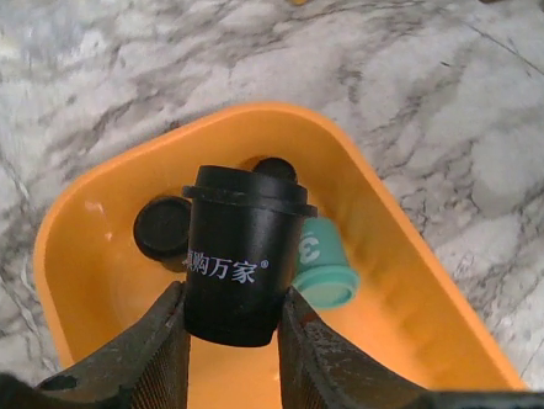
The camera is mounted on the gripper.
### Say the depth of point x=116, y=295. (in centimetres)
I'd say 26.5 centimetres.

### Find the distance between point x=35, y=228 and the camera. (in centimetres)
Approximately 29.0 centimetres.

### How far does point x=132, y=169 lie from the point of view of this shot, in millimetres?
About 241 millimetres from the camera.

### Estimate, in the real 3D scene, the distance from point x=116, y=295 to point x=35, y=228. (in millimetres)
Approximately 74 millimetres.

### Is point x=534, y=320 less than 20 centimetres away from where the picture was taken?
Nope.

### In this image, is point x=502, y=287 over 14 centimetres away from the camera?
Yep.

